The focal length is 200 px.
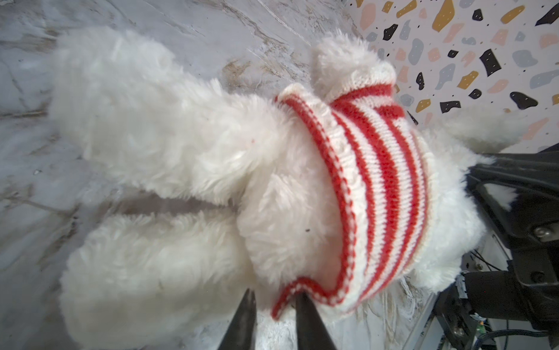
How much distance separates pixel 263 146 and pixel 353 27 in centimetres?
68.3

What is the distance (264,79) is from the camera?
0.299 metres

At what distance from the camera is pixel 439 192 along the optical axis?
0.121 m

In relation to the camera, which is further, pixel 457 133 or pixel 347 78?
pixel 457 133

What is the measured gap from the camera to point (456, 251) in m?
0.150

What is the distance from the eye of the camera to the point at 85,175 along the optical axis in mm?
146

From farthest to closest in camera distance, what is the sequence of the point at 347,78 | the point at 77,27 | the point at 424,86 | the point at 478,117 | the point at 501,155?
1. the point at 424,86
2. the point at 77,27
3. the point at 478,117
4. the point at 501,155
5. the point at 347,78

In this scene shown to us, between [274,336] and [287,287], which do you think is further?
[274,336]

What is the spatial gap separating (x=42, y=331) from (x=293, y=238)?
15.2cm

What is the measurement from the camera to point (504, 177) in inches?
4.97

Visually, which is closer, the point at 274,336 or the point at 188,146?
the point at 188,146

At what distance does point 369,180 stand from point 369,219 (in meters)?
0.014

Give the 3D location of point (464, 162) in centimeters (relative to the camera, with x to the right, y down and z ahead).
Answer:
(11.9, -0.7, 13.2)

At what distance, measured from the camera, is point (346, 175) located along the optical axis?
0.076 m

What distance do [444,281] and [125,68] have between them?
0.258 metres

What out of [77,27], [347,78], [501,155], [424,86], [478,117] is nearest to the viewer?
[347,78]

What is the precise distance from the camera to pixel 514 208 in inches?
5.85

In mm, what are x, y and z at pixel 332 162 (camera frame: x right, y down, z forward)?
(20, -4, 76)

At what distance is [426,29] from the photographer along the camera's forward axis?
573 mm

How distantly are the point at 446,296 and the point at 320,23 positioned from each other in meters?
0.557

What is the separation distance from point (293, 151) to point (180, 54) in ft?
0.741

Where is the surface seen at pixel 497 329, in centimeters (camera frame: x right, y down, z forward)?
(38.4, 25.3, 34.8)

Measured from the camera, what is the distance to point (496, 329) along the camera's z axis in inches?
13.62
